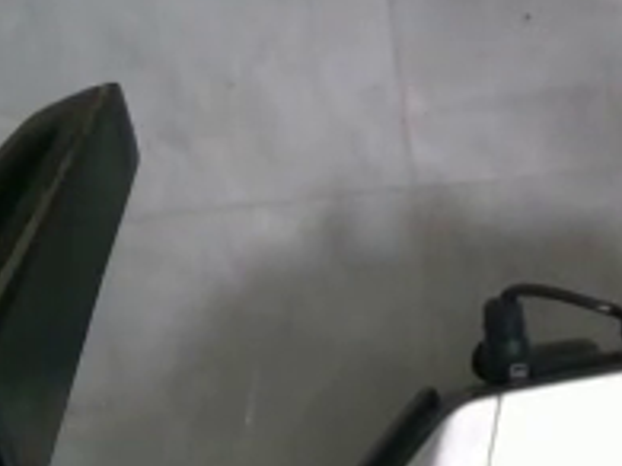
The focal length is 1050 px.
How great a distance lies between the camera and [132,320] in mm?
759

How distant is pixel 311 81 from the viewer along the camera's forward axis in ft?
2.58

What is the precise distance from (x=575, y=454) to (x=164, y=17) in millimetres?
441

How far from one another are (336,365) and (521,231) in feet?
0.57

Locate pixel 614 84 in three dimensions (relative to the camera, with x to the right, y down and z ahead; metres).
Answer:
(0.243, -0.119, 0.808)

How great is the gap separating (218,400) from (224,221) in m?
0.13

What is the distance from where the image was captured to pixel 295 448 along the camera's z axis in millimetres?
762

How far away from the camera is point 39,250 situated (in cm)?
12.2

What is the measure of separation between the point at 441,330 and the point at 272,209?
0.15 meters

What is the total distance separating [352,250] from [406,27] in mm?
178

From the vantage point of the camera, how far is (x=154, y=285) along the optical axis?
0.76 metres

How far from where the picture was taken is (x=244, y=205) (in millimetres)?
775

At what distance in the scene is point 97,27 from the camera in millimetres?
776

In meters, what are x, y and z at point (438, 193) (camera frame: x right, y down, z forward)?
(0.098, -0.031, 0.788)

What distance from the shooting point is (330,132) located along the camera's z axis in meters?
0.79

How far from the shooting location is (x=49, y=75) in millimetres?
770

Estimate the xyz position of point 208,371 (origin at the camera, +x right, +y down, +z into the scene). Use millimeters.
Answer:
(-70, 98, 761)

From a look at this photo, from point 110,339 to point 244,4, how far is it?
0.26 meters
